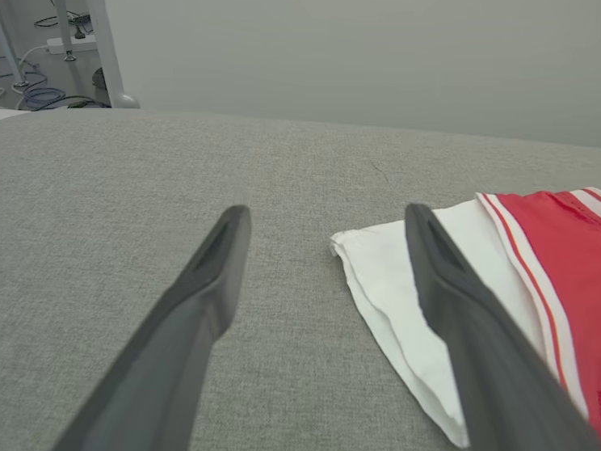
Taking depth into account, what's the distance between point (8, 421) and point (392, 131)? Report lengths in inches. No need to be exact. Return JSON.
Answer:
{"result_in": 14}
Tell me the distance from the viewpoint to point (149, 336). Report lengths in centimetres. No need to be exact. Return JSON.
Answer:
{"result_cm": 7}
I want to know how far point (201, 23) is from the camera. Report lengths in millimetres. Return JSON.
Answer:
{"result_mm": 566}
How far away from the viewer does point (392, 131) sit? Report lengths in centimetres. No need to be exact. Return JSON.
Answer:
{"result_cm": 39}
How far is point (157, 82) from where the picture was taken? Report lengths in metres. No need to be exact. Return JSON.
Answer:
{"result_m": 0.64}
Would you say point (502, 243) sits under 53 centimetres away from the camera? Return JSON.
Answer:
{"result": true}
